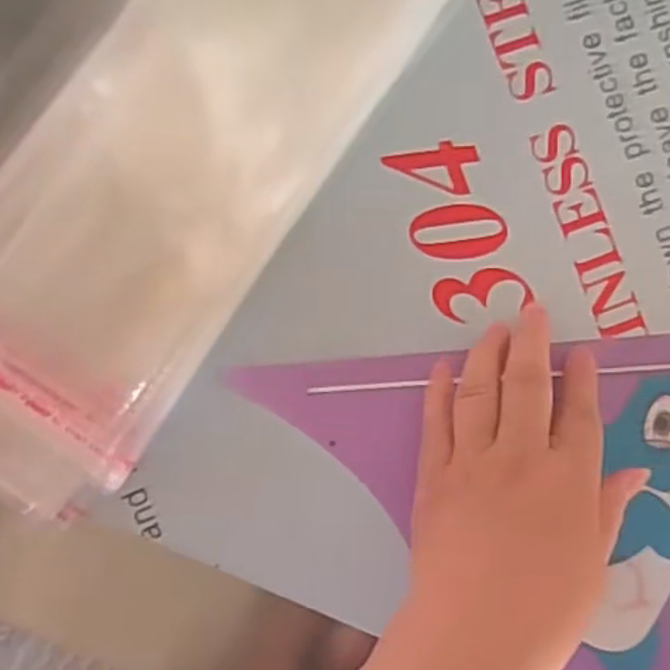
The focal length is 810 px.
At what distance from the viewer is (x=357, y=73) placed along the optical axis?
0.402 m

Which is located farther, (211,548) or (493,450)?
(211,548)

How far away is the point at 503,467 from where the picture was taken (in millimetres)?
315

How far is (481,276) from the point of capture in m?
0.387

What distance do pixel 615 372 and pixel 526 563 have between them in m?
0.124

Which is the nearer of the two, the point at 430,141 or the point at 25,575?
the point at 430,141

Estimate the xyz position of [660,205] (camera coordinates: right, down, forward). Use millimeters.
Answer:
(160, -61, 393)

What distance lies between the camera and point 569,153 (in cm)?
39.7

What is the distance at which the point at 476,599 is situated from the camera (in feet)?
0.930

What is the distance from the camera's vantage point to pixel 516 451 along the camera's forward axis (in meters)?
0.320

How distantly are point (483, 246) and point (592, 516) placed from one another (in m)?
0.142

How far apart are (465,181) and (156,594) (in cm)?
57.3

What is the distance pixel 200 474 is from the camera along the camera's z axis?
1.218 ft

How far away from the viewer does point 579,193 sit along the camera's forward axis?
0.394 meters

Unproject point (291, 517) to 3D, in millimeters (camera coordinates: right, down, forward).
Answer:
(-19, 86, 372)

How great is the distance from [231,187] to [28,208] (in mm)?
89

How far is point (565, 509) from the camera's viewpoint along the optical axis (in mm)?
305

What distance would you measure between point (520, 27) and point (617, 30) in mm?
48

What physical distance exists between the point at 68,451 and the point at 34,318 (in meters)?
0.062

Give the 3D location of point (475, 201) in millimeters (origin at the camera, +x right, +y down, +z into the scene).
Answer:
(69, -62, 395)

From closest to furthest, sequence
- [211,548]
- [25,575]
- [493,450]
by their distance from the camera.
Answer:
[493,450], [211,548], [25,575]

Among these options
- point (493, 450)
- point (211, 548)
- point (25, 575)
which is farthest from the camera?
point (25, 575)

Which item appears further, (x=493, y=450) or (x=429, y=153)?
(x=429, y=153)
